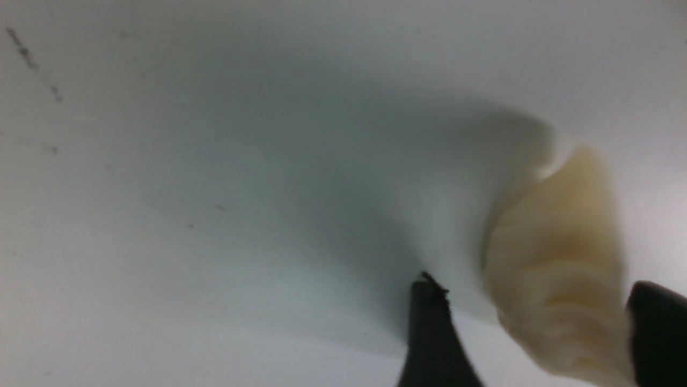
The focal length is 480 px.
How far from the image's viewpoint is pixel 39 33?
88 millimetres

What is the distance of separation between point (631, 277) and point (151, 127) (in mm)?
119

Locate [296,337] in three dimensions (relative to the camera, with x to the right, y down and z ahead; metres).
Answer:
(-0.012, 0.033, 0.117)

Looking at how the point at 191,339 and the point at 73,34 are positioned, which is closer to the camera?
the point at 73,34

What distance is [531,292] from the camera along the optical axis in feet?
0.370

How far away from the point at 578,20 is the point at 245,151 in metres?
0.074

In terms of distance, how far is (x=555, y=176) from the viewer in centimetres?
11.2

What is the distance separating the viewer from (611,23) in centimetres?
10.1

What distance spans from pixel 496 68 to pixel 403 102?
20mm

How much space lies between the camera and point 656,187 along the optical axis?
116 millimetres

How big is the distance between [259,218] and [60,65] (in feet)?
0.154

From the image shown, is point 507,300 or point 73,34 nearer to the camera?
point 73,34

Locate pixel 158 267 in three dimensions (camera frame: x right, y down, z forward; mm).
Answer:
(-41, 15, 106)

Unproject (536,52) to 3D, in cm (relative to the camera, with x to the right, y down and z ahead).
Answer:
(4.0, -3.0, 10.1)

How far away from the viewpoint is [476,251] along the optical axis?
0.116 metres

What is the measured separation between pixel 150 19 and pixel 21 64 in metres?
0.025

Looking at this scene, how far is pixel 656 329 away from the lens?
9.9cm

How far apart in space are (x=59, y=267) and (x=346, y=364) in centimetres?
6.9

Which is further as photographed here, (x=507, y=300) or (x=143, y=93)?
(x=507, y=300)

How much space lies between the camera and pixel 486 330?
0.407 feet

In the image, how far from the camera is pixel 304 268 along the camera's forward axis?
11.1cm
